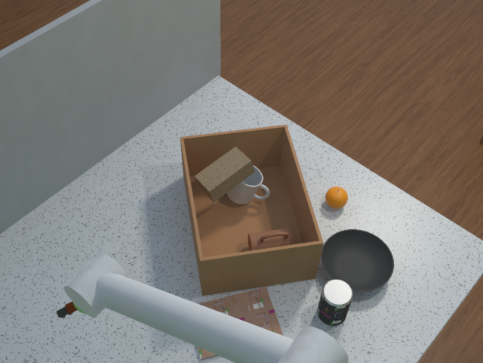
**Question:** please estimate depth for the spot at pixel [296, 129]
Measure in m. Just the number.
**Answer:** 1.96

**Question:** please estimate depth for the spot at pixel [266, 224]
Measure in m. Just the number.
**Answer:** 1.73

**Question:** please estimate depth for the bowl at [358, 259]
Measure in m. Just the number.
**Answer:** 1.66

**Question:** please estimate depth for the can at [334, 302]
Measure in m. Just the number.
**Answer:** 1.47

